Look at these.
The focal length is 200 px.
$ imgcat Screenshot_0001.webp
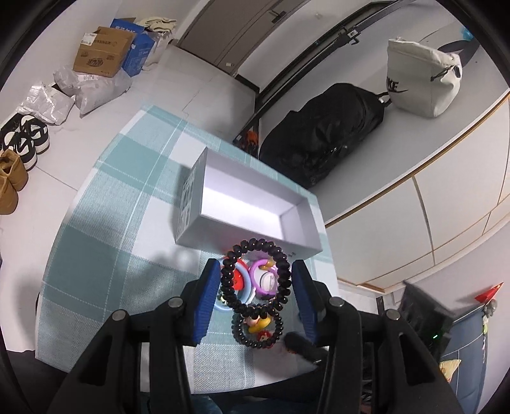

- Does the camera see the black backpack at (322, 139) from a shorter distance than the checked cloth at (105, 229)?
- No
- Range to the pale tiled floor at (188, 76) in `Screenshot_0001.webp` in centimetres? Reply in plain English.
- The range from the camera to the pale tiled floor at (188, 76) in `Screenshot_0001.webp` is 130 centimetres.
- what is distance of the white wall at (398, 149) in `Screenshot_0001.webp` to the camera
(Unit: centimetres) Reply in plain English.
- The z-distance from the camera to the white wall at (398, 149) in `Screenshot_0001.webp` is 41 centimetres.
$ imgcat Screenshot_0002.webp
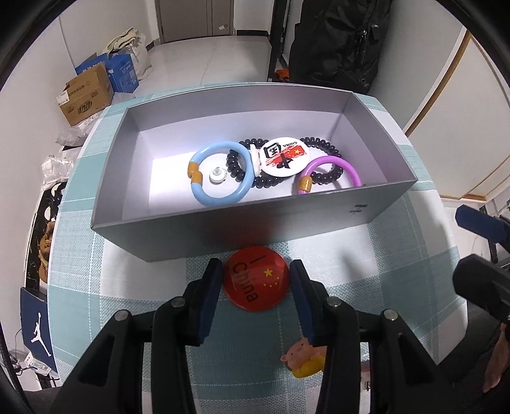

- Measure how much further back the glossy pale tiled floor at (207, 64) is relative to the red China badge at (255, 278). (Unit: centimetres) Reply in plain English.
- The glossy pale tiled floor at (207, 64) sits deeper in the scene than the red China badge at (255, 278), by 96 centimetres.
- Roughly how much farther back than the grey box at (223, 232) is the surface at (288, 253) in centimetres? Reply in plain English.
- The range offset of the surface at (288, 253) beyond the grey box at (223, 232) is 4 centimetres.
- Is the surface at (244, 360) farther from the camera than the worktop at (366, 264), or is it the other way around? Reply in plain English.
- Out of the surface at (244, 360) and the worktop at (366, 264), the one further from the camera is the worktop at (366, 264).
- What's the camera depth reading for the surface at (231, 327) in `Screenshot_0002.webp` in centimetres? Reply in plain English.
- In camera coordinates, the surface at (231, 327) in `Screenshot_0002.webp` has a depth of 11 centimetres.
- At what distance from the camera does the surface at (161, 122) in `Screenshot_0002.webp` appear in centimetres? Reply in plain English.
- The surface at (161, 122) in `Screenshot_0002.webp` lies at roughly 13 centimetres from the camera.
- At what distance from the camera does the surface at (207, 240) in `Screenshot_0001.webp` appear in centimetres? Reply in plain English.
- The surface at (207, 240) in `Screenshot_0001.webp` sits 19 centimetres from the camera.
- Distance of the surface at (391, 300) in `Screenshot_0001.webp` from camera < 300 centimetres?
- Yes
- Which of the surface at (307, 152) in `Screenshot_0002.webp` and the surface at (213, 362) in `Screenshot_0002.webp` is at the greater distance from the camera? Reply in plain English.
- Depth comparison of the surface at (307, 152) in `Screenshot_0002.webp` and the surface at (213, 362) in `Screenshot_0002.webp`: the farther is the surface at (307, 152) in `Screenshot_0002.webp`.
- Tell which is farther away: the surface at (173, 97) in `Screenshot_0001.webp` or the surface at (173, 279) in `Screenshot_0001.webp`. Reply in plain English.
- Given the surface at (173, 97) in `Screenshot_0001.webp` and the surface at (173, 279) in `Screenshot_0001.webp`, the farther one from the lens is the surface at (173, 97) in `Screenshot_0001.webp`.
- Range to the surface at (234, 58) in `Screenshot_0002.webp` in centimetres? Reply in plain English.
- Relative to the camera, the surface at (234, 58) in `Screenshot_0002.webp` sits at a depth of 112 centimetres.
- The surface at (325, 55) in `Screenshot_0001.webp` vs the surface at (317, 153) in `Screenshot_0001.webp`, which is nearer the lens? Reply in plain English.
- Of the surface at (325, 55) in `Screenshot_0001.webp` and the surface at (317, 153) in `Screenshot_0001.webp`, the one in front from the camera's view is the surface at (317, 153) in `Screenshot_0001.webp`.
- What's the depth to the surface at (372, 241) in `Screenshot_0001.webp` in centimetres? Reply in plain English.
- The surface at (372, 241) in `Screenshot_0001.webp` is at a depth of 64 centimetres.
